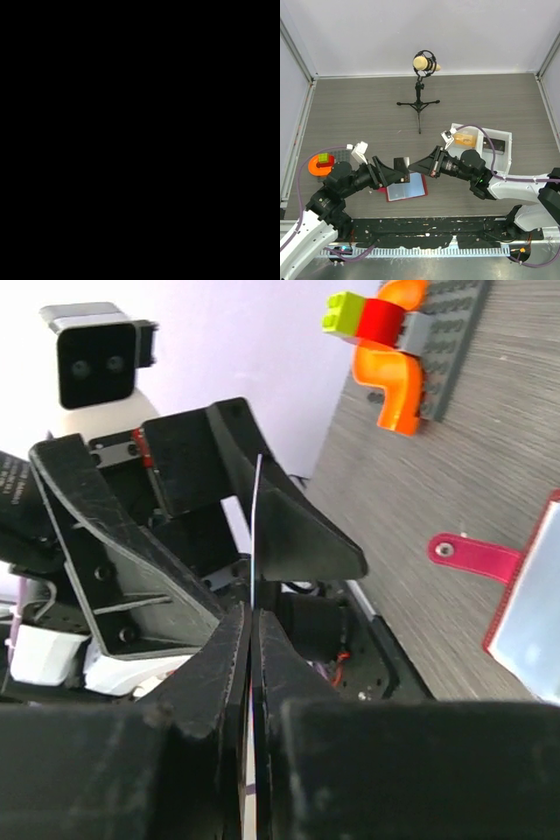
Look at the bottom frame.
delta depth the grey studded baseplate at (451,333) vs point (46,452)? [cm] Just the number. -> 19.1
i need the depth for the snap at (444,549)
[cm] Just the number. -> 31.8
Judge whether point (377,322) lies more than 70 centimeters away from the camera. Write 1 for yes and 0 for no. -> 0
Which has more distance from the camera: point (535,525) or point (147,492)? -> point (535,525)
Distance of point (118,599) from the lens? [cm] Just the number. -> 21.9
For point (148,600) and point (321,767), how much farther from the camera is the first? [cm] Just the number. -> 17.0
